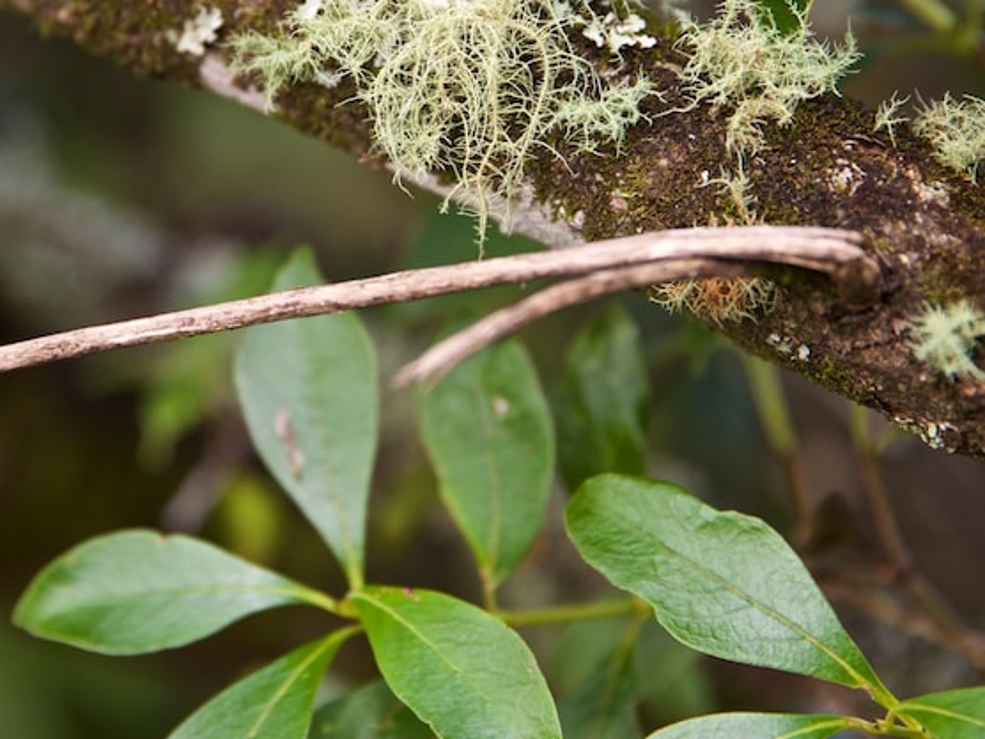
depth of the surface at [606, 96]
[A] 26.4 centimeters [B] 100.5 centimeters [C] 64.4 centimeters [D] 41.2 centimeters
[A] 26.4 centimeters
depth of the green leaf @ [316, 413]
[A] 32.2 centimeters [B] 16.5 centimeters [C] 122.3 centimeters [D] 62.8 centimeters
[A] 32.2 centimeters
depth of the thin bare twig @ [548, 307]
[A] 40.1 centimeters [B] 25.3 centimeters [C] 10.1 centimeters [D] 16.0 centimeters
[B] 25.3 centimeters
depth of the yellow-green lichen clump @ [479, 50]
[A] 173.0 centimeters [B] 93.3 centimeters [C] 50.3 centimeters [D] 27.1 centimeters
[D] 27.1 centimeters
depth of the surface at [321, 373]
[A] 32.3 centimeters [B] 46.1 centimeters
[A] 32.3 centimeters
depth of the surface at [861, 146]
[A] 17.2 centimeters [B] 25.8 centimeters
[B] 25.8 centimeters
